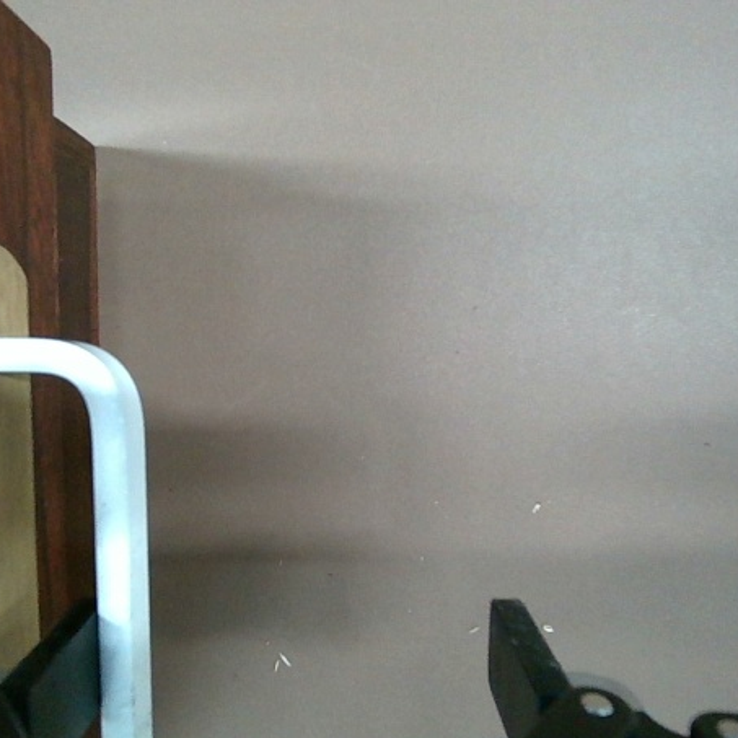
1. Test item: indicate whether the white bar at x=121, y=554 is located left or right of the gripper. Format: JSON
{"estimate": "left"}
